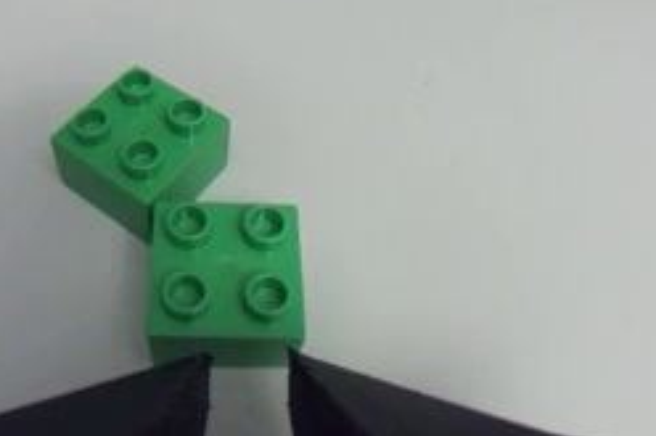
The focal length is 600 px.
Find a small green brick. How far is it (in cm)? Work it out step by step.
Pixel: (141, 144)
Edges: (91, 199), (192, 98)
Apparent size = sqrt((192 - 91)**2 + (199 - 98)**2) = 143 px
Physical size ~ 3.4 cm
Distance from the camera = focal length * physical size / apparent size = 600 * 3.4 / 143 = 14.3 cm
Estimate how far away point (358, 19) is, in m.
0.199
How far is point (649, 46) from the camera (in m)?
0.216
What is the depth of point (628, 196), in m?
0.167
